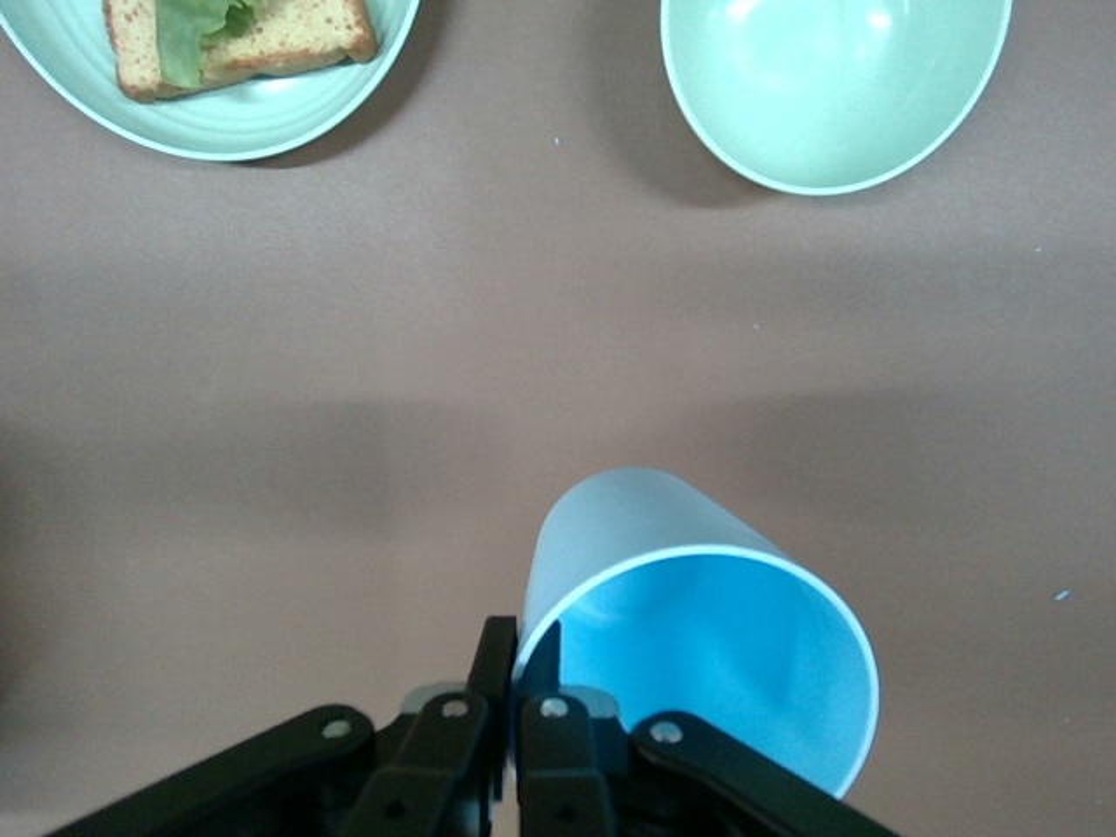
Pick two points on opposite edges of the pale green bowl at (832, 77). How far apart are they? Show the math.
Actual size ≈ 12.1 cm
Edges: (675, 98), (979, 98)
Size in the image = 979 - 675 = 304 px
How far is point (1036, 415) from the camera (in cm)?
36.1
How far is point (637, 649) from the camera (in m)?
0.205
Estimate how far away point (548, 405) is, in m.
0.362
